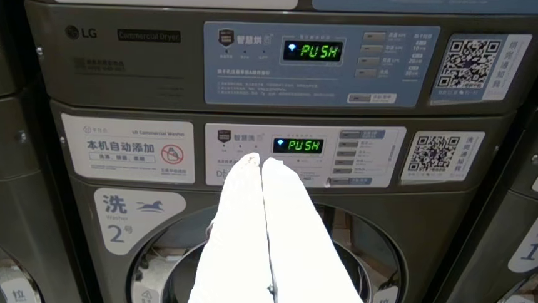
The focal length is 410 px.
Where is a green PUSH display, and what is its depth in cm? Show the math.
Location: (306, 146)
Opposite edges: (273, 145), (323, 146)
Span in the image = √((323 − 273)² + (146 − 145)²) = 50 px
True span ≈ 7.0 cm
Distance = focal length × true span / span in the image = 410 × 7.0 / 50 = 57.4 cm
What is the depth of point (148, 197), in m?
0.645
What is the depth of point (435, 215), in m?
0.671
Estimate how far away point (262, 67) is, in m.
0.505
